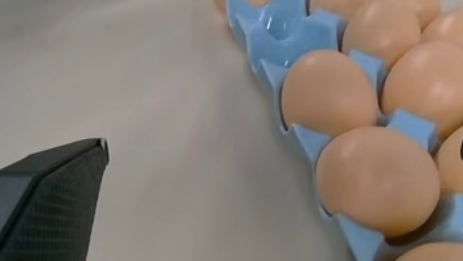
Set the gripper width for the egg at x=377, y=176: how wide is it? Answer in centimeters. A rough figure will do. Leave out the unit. 5
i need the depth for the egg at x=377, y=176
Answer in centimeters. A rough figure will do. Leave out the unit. 19
